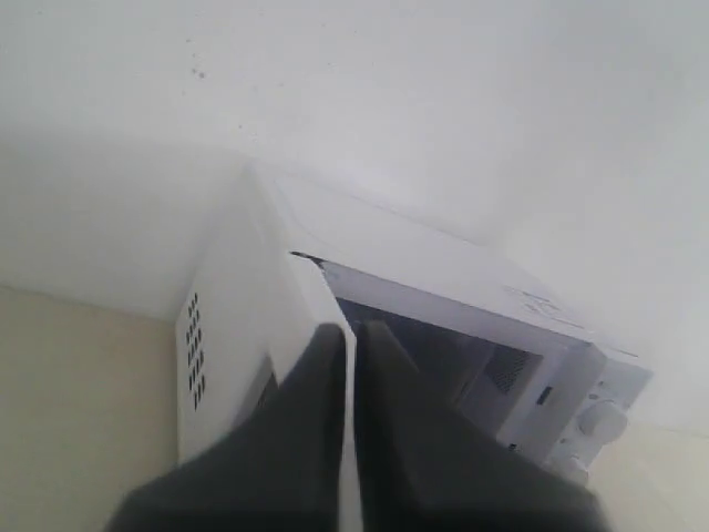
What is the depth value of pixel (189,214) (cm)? 65.0 cm or so.
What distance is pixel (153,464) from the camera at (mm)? Maybe 481 mm.
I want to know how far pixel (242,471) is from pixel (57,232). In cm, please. Roughly 63.5 cm.
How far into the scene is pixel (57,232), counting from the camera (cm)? Somewhere near 61.1 cm.
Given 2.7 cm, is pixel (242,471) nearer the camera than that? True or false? False
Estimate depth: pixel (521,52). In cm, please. 70.2 cm from the camera.
